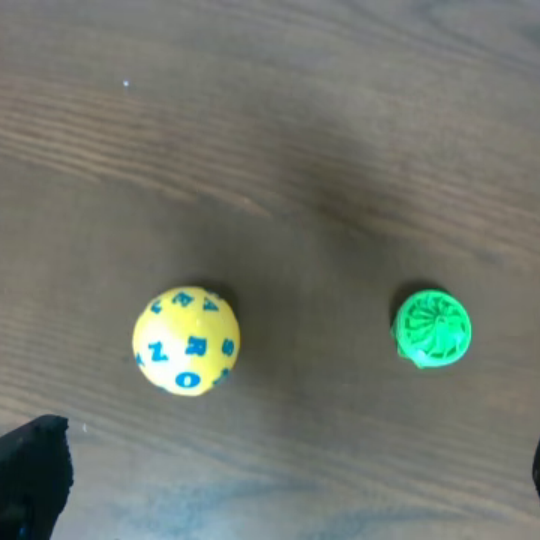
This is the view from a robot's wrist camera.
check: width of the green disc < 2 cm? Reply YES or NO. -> NO
